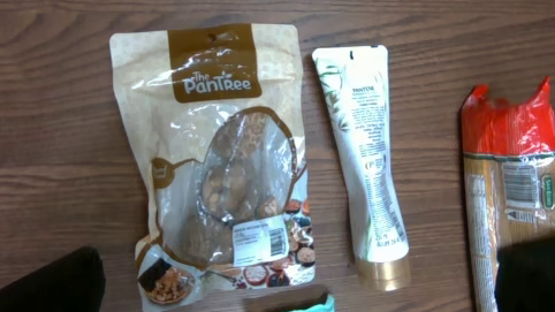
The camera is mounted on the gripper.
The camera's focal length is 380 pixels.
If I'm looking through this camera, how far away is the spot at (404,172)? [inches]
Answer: It's roughly 14.2 in from the lens.
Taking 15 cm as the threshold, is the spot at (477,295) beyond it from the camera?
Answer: Yes
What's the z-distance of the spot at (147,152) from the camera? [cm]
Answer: I'd estimate 29.0 cm.
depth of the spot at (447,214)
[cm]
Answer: Around 37.2 cm.
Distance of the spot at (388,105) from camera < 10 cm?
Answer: No
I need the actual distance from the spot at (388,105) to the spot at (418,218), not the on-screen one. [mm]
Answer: Somewhere around 121 mm.
